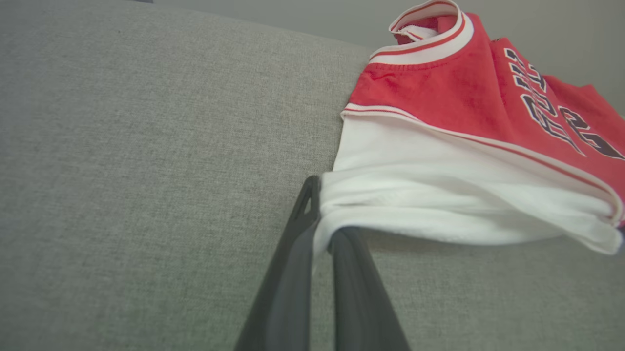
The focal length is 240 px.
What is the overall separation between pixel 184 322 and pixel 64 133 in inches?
4.96

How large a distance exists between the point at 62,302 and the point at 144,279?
32mm

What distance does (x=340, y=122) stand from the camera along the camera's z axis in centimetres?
17.1

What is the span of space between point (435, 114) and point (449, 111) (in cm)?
1.2

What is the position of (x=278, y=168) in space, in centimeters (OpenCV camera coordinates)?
(-2.0, 0.1, 14.1)

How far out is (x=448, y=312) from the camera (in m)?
0.117

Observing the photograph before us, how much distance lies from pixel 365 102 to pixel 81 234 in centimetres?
18.1

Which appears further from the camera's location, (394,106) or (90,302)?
(394,106)

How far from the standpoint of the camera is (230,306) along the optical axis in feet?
0.336

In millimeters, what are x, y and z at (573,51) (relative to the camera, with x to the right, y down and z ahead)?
(495, -216, 419)

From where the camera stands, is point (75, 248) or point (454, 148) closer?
point (75, 248)

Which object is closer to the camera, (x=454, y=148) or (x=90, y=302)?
(x=90, y=302)

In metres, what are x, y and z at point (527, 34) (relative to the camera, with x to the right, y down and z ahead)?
(0.388, -0.236, 0.408)

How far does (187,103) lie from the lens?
155 mm

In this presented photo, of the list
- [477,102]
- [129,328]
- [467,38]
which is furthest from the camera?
[467,38]

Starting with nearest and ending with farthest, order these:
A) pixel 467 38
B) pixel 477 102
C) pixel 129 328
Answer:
pixel 129 328
pixel 477 102
pixel 467 38

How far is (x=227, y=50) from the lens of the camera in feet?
0.633

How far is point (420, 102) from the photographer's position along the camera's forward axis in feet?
0.576

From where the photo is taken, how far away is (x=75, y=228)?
106mm

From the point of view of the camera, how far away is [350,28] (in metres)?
0.443

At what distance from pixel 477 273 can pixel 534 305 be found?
38 millimetres

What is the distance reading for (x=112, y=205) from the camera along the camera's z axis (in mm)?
114

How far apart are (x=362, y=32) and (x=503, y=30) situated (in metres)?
0.248
